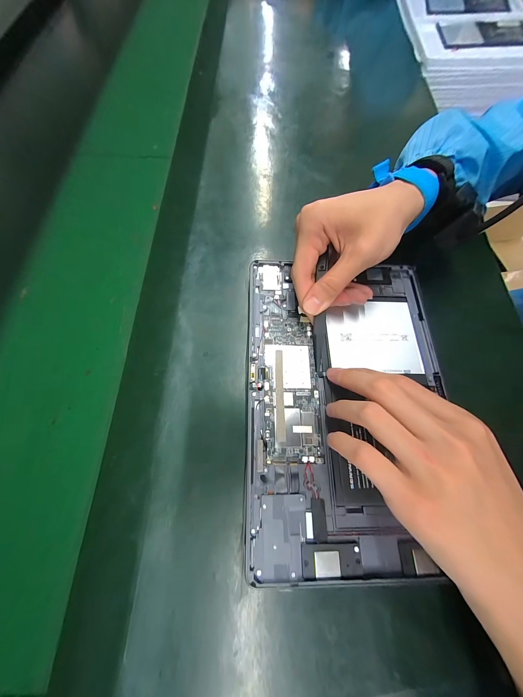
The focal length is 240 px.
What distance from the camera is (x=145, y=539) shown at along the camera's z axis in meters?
0.173

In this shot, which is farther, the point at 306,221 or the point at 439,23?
the point at 439,23

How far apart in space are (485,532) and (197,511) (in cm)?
17.0

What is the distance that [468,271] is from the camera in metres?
0.253

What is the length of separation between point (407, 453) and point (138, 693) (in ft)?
0.702

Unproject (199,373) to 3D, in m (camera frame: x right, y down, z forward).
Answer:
(-0.055, 0.023, 0.217)

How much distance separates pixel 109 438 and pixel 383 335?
25.0cm

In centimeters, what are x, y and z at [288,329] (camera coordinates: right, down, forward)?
(2.4, -1.7, 22.4)

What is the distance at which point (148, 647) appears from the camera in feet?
0.506

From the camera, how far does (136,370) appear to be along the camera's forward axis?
0.700 ft

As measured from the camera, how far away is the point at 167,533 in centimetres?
17.5

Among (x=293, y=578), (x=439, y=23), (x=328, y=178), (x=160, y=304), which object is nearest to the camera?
(x=293, y=578)

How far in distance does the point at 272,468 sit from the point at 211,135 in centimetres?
42.1

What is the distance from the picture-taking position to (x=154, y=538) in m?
0.173

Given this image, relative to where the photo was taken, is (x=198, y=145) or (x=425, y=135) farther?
(x=198, y=145)

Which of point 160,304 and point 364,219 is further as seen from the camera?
point 160,304

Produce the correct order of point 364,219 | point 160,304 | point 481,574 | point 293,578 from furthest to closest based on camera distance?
point 160,304 → point 364,219 → point 293,578 → point 481,574

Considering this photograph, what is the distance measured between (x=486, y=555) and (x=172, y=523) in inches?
7.27

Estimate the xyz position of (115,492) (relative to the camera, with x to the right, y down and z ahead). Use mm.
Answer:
(-108, 107, 182)

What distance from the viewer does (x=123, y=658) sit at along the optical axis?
0.499 feet

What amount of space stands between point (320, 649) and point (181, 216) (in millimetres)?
386

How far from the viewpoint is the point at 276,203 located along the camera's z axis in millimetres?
297

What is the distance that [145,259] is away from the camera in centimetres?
25.7
